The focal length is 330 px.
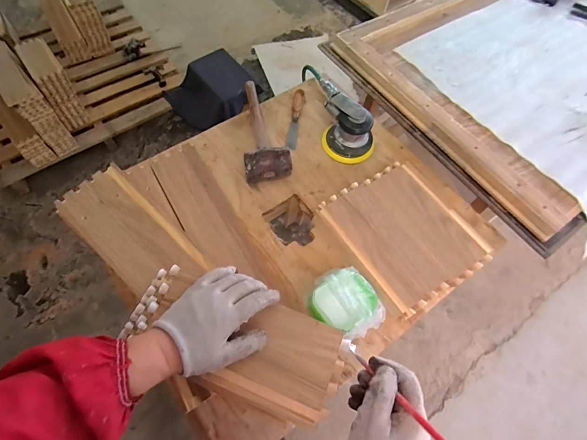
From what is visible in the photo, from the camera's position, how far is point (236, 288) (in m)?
0.410

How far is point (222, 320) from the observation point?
1.239 feet

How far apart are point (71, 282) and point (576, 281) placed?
205.2 centimetres

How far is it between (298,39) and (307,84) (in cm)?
137.9

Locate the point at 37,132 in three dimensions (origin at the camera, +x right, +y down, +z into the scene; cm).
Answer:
(-100.7, -34.4, 125.3)

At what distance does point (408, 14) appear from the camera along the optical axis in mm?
890

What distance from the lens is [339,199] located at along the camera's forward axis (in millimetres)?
640

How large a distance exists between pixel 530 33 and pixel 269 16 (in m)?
1.601

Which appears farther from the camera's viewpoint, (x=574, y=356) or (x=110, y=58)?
(x=110, y=58)

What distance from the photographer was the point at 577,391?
49.16 inches

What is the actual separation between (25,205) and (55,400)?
1.440m

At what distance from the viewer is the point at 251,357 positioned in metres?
0.399

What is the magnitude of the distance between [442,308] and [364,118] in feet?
3.328

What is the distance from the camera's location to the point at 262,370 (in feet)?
1.300

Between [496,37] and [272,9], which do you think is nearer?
[496,37]

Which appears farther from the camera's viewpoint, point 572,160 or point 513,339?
point 513,339

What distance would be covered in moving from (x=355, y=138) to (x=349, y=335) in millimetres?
399

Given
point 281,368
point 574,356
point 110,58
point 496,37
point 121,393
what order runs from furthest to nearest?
point 110,58 > point 574,356 > point 496,37 > point 281,368 > point 121,393

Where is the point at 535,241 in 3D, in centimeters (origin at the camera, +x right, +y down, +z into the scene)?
(45.5, 4.0, 64.9)

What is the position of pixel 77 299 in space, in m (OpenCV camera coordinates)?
(-0.837, 0.307, 1.240)

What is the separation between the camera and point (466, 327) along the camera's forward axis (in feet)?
4.430

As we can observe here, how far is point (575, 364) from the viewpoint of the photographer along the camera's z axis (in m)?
1.293

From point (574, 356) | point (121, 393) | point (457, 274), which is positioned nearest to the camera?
point (121, 393)
